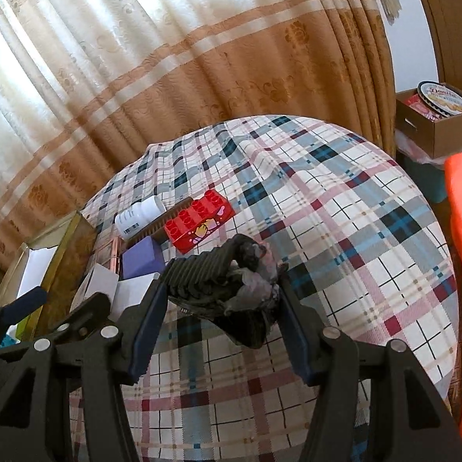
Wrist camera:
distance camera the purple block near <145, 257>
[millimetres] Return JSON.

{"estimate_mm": 213}

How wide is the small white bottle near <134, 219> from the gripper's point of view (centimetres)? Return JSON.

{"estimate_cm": 2.9}

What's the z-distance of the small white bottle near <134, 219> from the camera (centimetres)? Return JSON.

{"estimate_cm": 25.5}

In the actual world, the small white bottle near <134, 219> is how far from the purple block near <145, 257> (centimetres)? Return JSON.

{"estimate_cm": 6.1}

